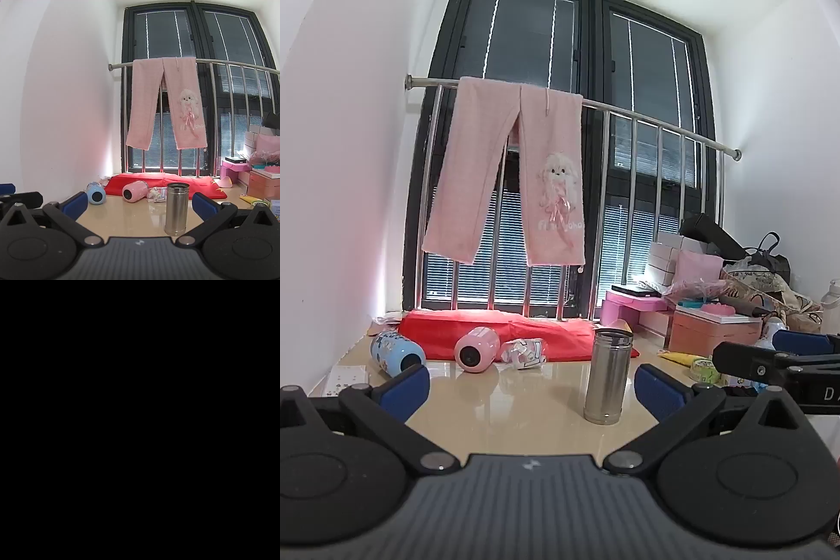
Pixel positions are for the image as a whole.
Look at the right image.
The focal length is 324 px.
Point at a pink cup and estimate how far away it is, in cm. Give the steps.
Pixel: (475, 349)
Edges: (461, 337), (492, 361)
Size in pixels = sqrt((492 - 461)**2 + (361 - 337)**2) = 39 px
Physical size ~ 8.4 cm
Depth = focal length * physical size / size in pixels = 324 * 8.4 / 39 = 69.8 cm
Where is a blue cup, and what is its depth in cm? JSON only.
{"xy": [398, 351], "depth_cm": 55.3}
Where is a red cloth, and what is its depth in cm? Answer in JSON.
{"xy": [508, 329], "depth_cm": 91.5}
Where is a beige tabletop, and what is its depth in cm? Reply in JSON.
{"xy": [517, 401], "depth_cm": 55.6}
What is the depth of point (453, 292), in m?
1.125
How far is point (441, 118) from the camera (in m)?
1.071
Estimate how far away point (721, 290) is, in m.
0.908
